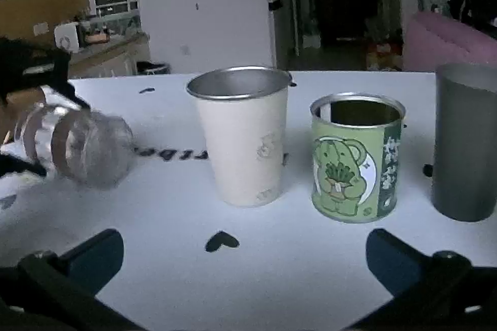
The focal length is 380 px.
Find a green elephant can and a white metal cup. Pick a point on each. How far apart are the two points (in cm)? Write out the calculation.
Green elephant can: pixel (356, 129), depth ≈ 24.1 cm
White metal cup: pixel (240, 104), depth ≈ 25.4 cm
Offset across the image ≈ 7.8 cm
Depth offset = 25.4 - 24.1 = 1.3 cm
Distance = sqrt(offset across the image^2 + depth offset^2) = sqrt(7.8^2 + 1.3^2) = 7.9 cm
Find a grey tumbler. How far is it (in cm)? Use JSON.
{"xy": [480, 99], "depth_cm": 20.7}
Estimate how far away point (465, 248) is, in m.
0.227
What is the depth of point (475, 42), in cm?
76.9
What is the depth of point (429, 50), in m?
1.028
